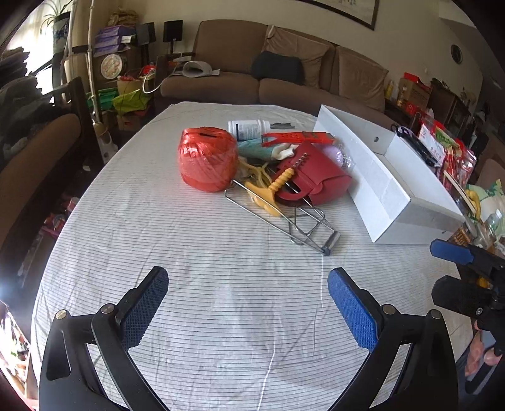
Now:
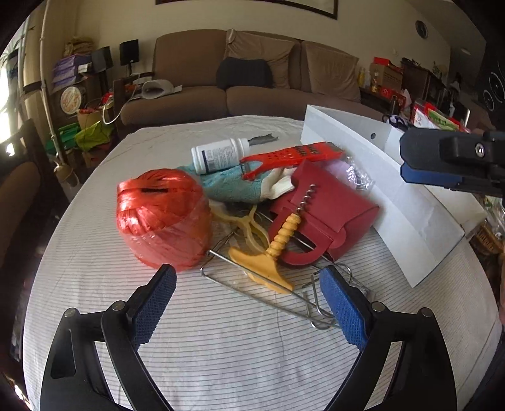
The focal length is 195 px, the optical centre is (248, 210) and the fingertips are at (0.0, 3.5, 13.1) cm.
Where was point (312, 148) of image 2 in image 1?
[314, 134]
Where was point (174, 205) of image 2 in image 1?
[219, 145]
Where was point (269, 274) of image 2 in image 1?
[267, 200]
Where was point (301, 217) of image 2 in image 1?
[294, 171]
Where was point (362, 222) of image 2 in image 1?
[337, 184]
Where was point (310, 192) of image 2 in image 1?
[303, 158]
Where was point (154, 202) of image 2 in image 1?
[208, 141]
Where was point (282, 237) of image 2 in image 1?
[280, 180]
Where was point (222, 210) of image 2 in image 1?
[245, 161]
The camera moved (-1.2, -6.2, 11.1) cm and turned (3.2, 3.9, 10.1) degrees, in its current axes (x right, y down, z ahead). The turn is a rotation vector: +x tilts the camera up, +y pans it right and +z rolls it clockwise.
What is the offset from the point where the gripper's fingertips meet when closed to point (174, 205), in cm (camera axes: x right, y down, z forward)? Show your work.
Same point in image 1: (219, 145)
Lens distortion: too large to triangulate
Depth by eye ≈ 14.5 cm
Right of the camera ≈ -5.8 cm
Down from the camera ≈ -0.4 cm
From the fingertips = (right, down, depth) − fingertips = (-5.8, -0.4, 14.5) − (0.0, 3.5, 13.1) = (-5.8, -3.9, 1.4) cm
Between the fingers? no
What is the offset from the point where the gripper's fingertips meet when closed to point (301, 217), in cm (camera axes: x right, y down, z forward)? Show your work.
Same point in image 1: (294, 171)
Lens distortion: small
Corrected for the turn = (294, 171) rotated by (-3.2, -3.9, -10.1) degrees = (273, 176)
Parallax in y = 176 − 217 = -41 px
Pixels from centre = 176 − 210 = -34 px
Depth = (focal length × move down − pixels from centre × move ahead) ÷ parallax = (195 × (-6.2) − (-34) × 11.1) ÷ (-41) = (-1209 − (-377.4)) ÷ (-41) = -831.6 ÷ (-41) = 20.3 cm
Right of the camera ≈ 5.7 cm
Down from the camera ≈ 0.8 cm
From the fingertips = (right, down, depth) − fingertips = (5.7, 0.8, 20.3) − (0.0, 3.5, 13.1) = (5.7, -2.7, 7.2) cm
Between the fingers? no
